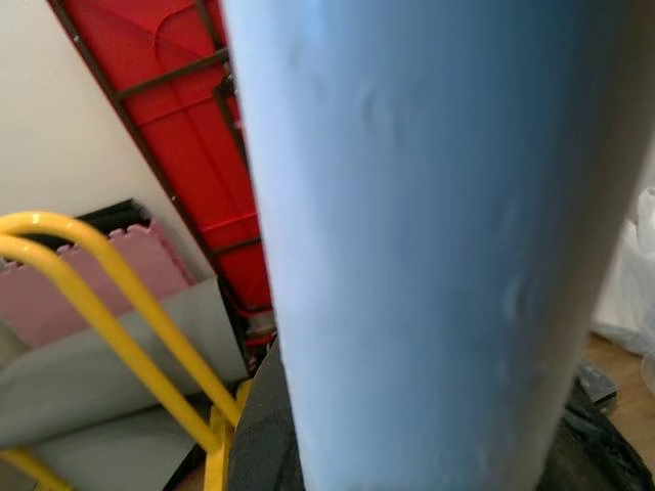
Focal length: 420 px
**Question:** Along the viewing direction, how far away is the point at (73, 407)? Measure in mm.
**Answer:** about 823 millimetres

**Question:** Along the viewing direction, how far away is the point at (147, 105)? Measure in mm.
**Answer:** about 801 millimetres

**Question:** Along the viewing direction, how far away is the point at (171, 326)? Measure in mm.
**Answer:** about 806 millimetres

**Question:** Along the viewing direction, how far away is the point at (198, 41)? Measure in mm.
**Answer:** about 757 millimetres

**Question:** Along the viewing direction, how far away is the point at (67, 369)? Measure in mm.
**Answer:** about 839 millimetres

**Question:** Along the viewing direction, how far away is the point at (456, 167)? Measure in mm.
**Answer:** about 43 millimetres

